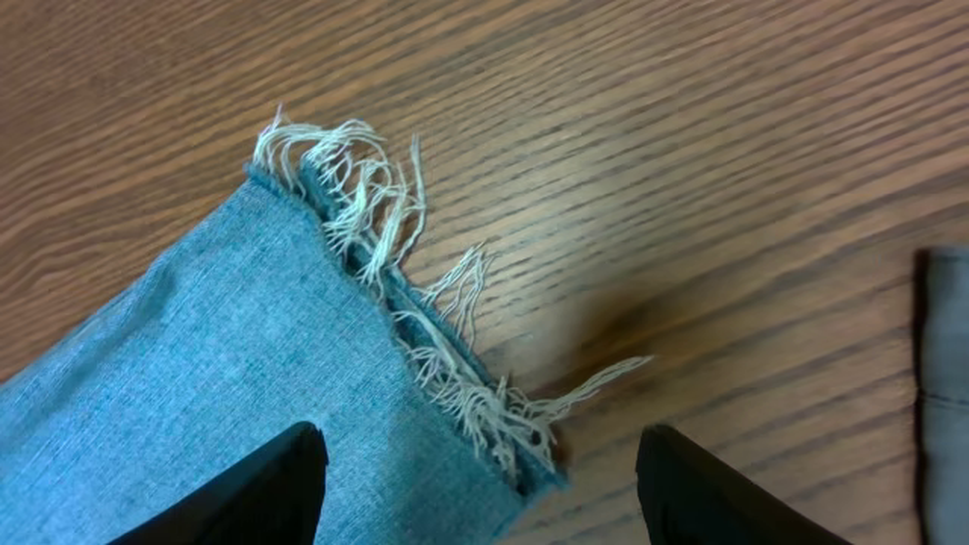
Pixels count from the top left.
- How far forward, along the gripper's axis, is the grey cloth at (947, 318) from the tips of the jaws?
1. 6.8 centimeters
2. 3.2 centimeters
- 2. 3.2 centimeters
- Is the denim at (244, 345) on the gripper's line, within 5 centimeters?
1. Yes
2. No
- 2. No
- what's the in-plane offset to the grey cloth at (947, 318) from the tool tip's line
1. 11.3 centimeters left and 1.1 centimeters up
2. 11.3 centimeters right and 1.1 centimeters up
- 2. 11.3 centimeters right and 1.1 centimeters up
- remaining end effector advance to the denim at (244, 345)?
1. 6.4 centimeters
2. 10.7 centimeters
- 1. 6.4 centimeters
